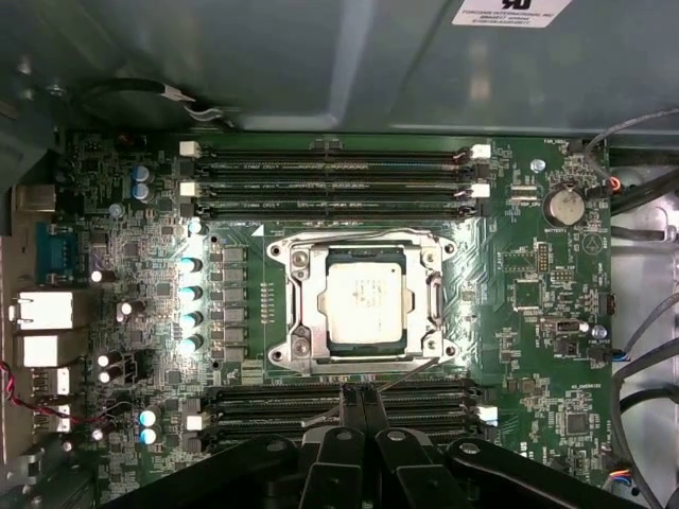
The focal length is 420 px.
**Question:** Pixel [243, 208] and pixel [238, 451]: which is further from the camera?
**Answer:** pixel [243, 208]

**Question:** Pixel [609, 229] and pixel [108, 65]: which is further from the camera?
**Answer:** pixel [609, 229]

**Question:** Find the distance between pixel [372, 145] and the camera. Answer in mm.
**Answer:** 230

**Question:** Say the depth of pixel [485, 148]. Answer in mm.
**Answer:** 217

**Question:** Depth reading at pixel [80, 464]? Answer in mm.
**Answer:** 216

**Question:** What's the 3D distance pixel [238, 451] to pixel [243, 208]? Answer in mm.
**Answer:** 144

